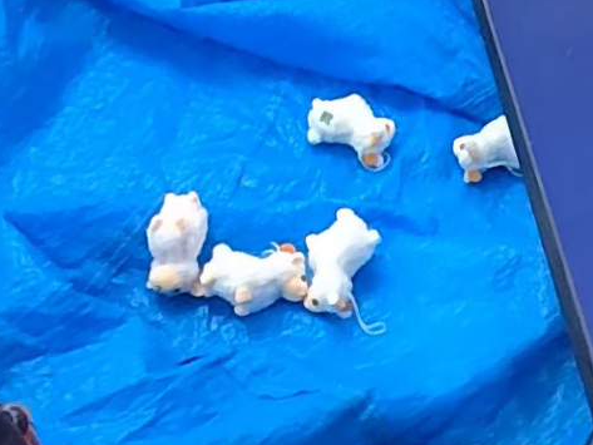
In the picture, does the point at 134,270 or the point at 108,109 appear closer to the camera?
the point at 134,270

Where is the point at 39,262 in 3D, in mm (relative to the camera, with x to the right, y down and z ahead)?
(-275, 43, 799)

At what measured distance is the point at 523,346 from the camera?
810 millimetres

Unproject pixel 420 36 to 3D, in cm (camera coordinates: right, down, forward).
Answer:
(18.4, -27.5, 108.7)

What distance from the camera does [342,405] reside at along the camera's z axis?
0.730 m

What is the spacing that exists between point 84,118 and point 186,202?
0.259 m

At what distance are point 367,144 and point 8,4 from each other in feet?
1.707

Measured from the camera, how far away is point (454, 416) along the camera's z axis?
2.755 ft

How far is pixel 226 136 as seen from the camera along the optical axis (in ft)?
3.487

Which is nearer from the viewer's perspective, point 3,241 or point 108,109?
point 3,241

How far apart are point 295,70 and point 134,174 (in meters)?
0.288

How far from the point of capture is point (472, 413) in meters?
0.837

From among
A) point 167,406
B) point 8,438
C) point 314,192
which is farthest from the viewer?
point 314,192

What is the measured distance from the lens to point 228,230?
3.137 ft

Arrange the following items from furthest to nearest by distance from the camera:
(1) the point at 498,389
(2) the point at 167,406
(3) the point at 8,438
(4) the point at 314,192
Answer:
(4) the point at 314,192
(1) the point at 498,389
(2) the point at 167,406
(3) the point at 8,438

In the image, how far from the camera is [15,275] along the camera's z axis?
0.783 m

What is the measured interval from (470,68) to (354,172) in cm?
24.3

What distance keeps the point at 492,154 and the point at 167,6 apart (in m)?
0.503

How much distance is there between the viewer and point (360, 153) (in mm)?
1033

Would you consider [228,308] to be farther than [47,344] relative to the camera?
Yes

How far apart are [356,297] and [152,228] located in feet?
0.863

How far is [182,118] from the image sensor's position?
1066 millimetres

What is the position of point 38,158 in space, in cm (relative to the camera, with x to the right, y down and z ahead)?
(-34.5, -8.6, 99.2)
